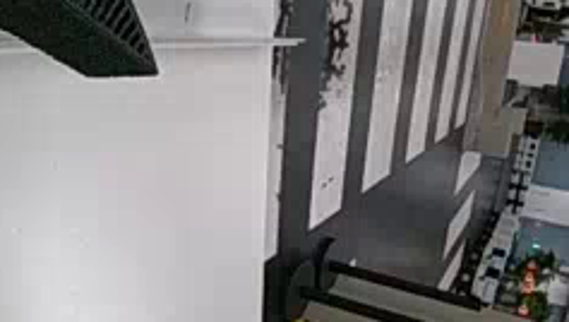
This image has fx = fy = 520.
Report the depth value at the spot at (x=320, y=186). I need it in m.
about 2.66 metres
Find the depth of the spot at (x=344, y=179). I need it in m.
about 2.96 metres
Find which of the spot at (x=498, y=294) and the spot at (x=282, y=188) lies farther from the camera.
the spot at (x=498, y=294)
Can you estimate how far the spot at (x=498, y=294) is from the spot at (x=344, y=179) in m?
about 8.12 metres
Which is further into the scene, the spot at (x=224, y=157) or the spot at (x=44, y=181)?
the spot at (x=224, y=157)
